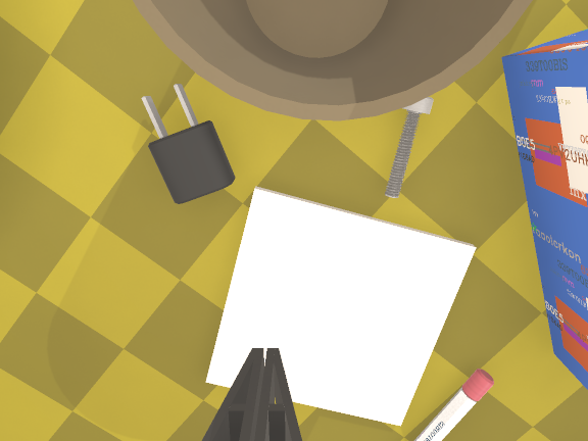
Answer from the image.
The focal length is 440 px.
Operator: Is pixel (292, 378) nearer than 6 inches to the camera or not?
Robot: nope
Operator: What's the distance from my viewpoint to the bolt near (406, 145)? Use a full sentence.
Robot: The bolt near (406, 145) has a depth from the camera of 6.5 inches.
Operator: distance from camera to the tile near (338, 303)? Use a full sentence.
Robot: Looking through the camera, the tile near (338, 303) is about 7.5 inches away.
